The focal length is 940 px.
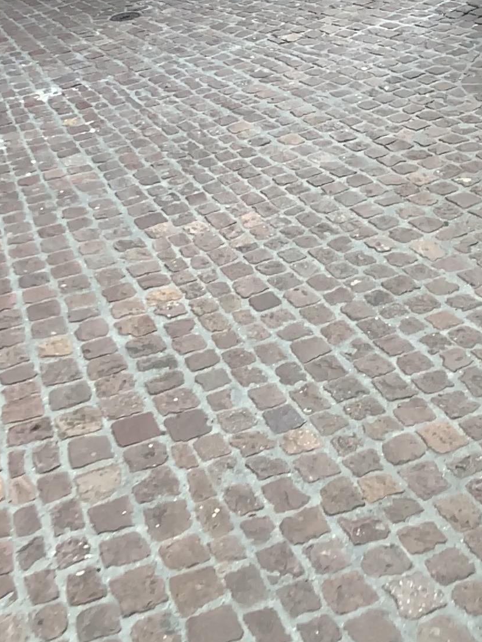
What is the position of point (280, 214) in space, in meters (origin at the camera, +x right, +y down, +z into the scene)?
(0.14, -0.36, 3.19)

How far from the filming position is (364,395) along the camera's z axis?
2.36 meters

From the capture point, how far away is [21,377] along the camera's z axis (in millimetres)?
2522

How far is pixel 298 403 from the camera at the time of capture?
235 cm

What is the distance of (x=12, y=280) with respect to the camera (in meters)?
2.96

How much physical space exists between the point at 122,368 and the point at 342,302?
655 millimetres

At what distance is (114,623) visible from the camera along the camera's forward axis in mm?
1838

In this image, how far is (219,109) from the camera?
4.08 meters

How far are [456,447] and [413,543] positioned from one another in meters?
0.31

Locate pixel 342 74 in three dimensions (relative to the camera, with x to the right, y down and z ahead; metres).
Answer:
(0.47, -1.15, 4.31)

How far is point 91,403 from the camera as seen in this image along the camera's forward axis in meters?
2.41

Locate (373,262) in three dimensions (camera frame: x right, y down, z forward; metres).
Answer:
(0.40, -0.18, 2.88)

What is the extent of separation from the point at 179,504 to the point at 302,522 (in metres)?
0.27

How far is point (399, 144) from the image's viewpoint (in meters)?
3.60

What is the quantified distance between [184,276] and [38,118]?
172cm

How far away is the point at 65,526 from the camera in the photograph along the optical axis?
2.06 meters
